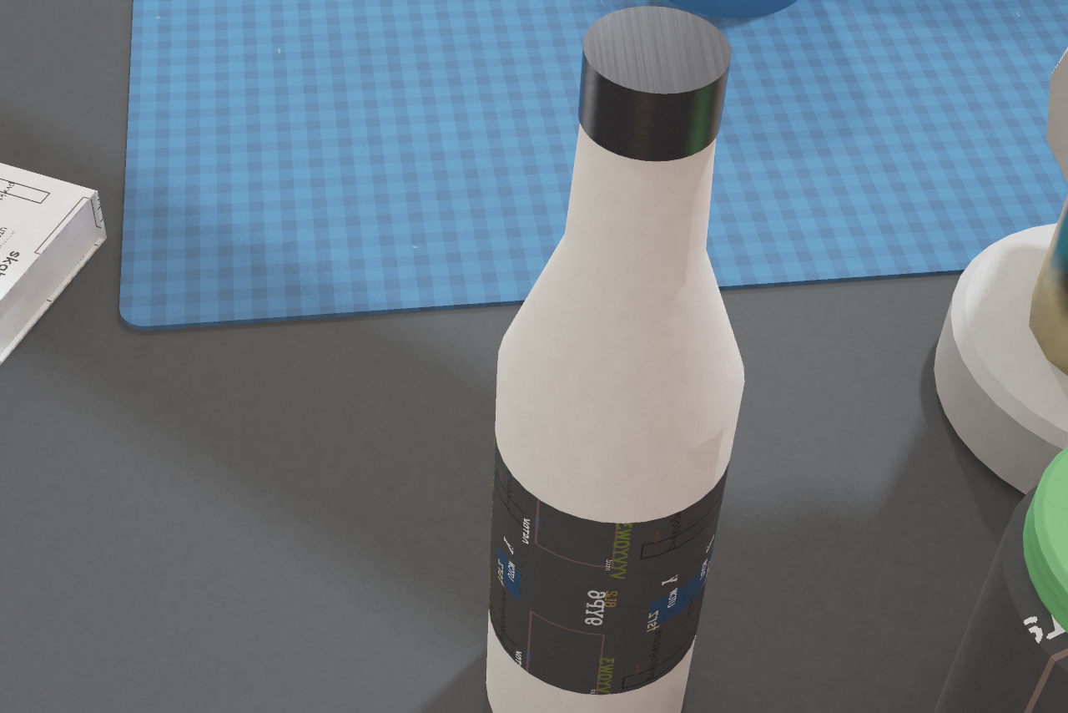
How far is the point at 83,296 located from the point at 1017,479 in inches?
13.27

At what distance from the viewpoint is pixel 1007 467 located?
55.3 cm

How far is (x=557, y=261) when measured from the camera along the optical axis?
0.373 metres

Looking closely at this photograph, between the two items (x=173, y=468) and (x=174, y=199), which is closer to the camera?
(x=173, y=468)

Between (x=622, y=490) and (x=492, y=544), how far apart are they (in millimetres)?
67

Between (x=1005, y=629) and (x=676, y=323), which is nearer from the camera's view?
(x=676, y=323)

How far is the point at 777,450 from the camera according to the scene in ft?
1.862

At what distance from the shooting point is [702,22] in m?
0.341

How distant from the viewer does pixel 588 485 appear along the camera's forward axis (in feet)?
1.273

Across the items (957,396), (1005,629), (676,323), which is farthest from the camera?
(957,396)

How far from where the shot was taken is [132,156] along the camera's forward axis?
659 millimetres

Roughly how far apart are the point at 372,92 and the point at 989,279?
268mm

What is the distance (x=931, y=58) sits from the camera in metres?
0.727

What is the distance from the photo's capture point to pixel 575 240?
0.362 meters

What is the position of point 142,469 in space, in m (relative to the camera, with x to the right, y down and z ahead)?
(-0.130, 0.038, 0.550)

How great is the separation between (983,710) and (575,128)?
1.068 ft

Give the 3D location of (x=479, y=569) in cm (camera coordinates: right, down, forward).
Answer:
(-1.7, 6.8, 52.7)

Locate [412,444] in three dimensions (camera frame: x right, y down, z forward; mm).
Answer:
(-41, 30, 563)

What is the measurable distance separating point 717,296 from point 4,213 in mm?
323

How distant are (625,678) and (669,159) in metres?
0.168

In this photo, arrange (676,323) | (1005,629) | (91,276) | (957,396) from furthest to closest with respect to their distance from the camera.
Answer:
(91,276)
(957,396)
(1005,629)
(676,323)

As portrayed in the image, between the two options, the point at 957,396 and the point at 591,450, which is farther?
the point at 957,396

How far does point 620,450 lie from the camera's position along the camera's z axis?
1.242ft
